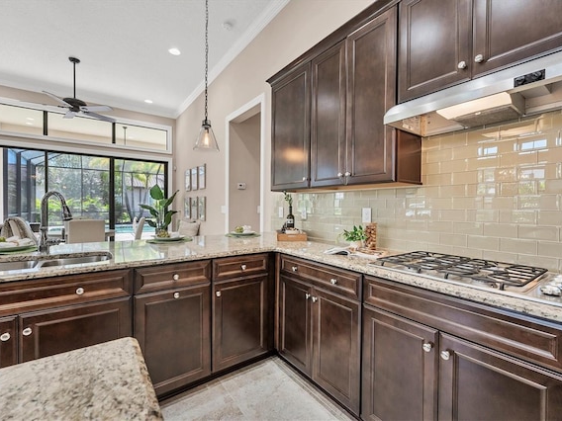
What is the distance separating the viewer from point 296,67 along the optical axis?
252cm

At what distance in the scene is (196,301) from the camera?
6.47ft

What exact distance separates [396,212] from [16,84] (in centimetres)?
680

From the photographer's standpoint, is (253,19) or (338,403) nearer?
(338,403)

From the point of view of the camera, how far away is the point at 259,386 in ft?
6.66

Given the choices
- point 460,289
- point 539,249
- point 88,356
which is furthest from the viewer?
point 539,249

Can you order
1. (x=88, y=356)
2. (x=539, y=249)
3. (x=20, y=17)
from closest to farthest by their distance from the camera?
(x=88, y=356), (x=539, y=249), (x=20, y=17)

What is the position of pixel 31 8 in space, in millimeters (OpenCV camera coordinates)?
(-2870, -2328, 3317)

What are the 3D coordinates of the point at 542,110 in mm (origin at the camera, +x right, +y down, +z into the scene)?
(1321, -506, 1396)

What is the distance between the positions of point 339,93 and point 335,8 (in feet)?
3.32

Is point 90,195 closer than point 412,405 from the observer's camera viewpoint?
No

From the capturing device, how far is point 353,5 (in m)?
2.33

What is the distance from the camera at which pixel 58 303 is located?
154 centimetres

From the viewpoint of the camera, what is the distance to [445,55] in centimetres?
149

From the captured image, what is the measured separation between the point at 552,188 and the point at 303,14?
265 cm

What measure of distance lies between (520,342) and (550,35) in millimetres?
1232

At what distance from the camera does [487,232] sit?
1.60 meters

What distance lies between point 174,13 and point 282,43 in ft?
4.41

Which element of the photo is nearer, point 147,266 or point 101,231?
point 147,266

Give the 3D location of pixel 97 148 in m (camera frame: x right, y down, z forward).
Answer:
(-3.79, -1.28, 5.93)

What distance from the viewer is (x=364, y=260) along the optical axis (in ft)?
5.62

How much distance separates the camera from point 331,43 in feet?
7.06

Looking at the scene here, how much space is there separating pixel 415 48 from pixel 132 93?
5769mm
